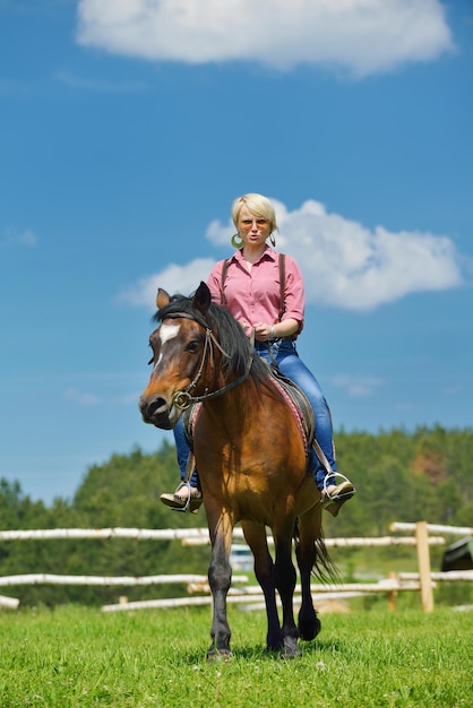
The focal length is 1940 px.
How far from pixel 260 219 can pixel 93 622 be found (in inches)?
333

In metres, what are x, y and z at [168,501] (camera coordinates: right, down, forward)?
(-0.50, 1.07, 14.07)

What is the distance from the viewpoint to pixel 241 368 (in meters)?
12.6

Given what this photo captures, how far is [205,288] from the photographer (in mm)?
12148

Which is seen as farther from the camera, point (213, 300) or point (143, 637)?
point (143, 637)

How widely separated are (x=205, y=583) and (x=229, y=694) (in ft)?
70.4

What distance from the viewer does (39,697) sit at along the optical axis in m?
10.2

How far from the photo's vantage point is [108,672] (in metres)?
11.7

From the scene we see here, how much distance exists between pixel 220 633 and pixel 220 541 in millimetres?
588

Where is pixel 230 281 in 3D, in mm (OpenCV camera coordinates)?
(-44, -521, 13883)

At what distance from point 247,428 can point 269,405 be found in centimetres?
45

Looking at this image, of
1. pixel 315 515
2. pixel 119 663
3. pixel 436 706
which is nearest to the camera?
pixel 436 706

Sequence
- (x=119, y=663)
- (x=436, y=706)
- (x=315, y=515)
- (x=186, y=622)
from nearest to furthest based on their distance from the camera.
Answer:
(x=436, y=706) → (x=119, y=663) → (x=315, y=515) → (x=186, y=622)

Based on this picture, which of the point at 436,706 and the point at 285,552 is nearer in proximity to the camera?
the point at 436,706

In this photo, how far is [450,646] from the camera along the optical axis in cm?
1387

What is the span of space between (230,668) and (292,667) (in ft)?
1.41

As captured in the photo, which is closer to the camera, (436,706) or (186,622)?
(436,706)

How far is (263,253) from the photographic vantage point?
46.3ft

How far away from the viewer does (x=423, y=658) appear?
12.4 m

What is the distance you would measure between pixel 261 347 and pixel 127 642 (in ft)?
13.6

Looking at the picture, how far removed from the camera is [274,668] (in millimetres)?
11367

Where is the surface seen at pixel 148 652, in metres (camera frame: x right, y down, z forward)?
(-0.63, 2.15, 13.99)

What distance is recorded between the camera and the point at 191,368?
38.7ft
